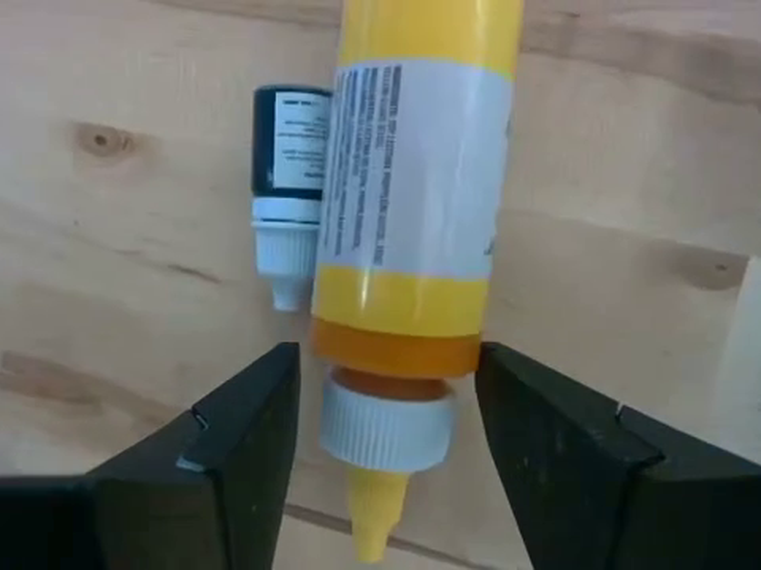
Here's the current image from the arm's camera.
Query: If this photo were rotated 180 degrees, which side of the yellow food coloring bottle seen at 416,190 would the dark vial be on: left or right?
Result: right
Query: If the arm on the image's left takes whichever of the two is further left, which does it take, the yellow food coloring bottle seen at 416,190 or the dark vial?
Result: the dark vial
